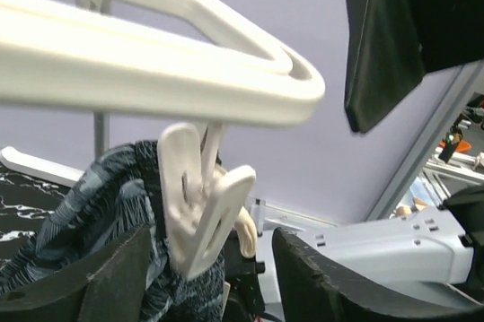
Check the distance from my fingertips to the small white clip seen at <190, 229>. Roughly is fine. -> About 1 centimetre straight-line.
